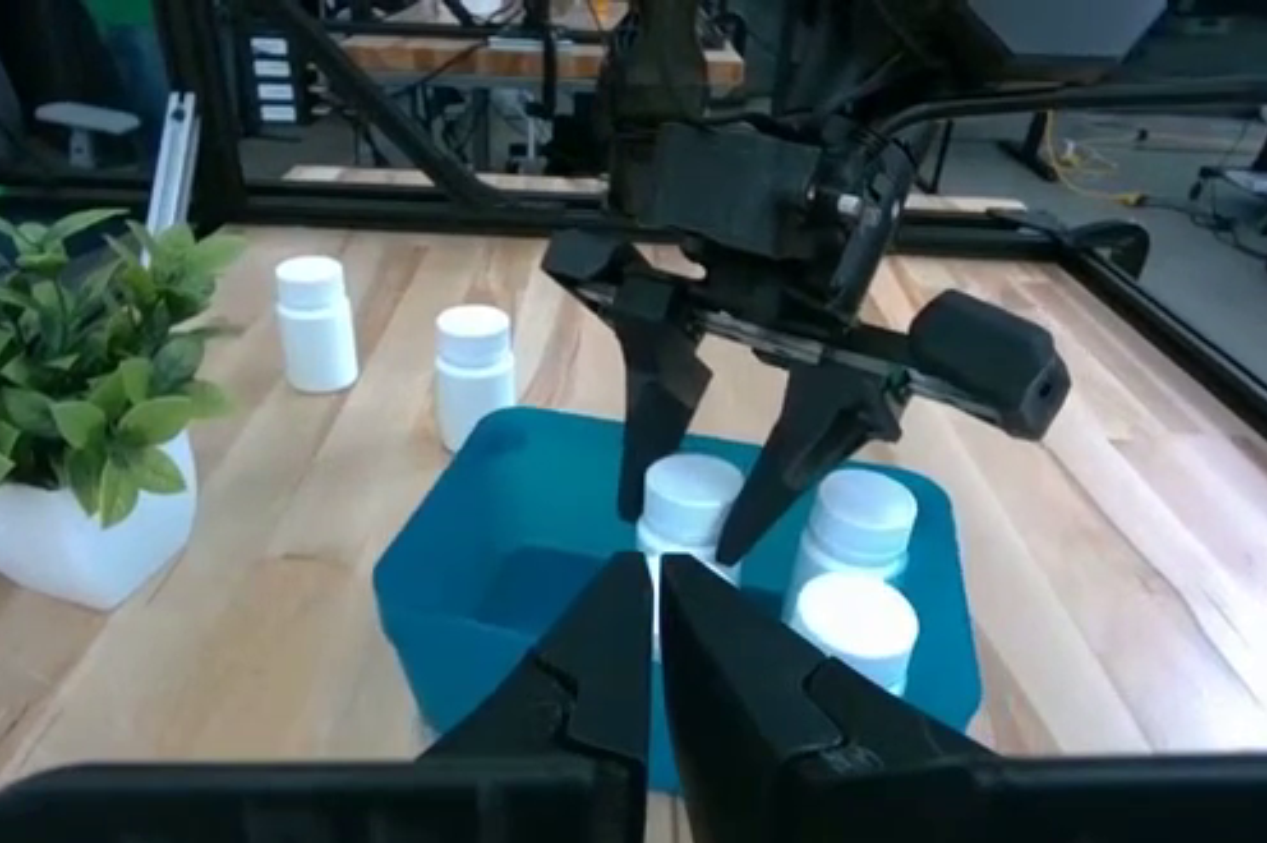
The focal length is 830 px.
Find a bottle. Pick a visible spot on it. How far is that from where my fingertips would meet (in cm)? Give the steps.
Where the fingertips would meet: at (672, 595), depth ≈ 10.9 cm
Bottle: at (476, 371), depth ≈ 41.0 cm
Ahead = object depth - fingertip depth = 41.0 - 10.9 = 30.1 cm
Right of the fingertips ≈ -6.7 cm
Down from the fingertips ≈ -5.9 cm
Distance = √(ahead² + right² + down²) = √(30.1² + (-6.7)² + (-5.9)²) = 31.4 cm
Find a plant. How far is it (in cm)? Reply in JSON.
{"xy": [3, 371], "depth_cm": 27.6}
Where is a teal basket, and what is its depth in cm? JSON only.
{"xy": [514, 532], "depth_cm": 35.9}
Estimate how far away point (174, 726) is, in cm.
29.3
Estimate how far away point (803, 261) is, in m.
0.270
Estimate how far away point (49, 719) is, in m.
0.292
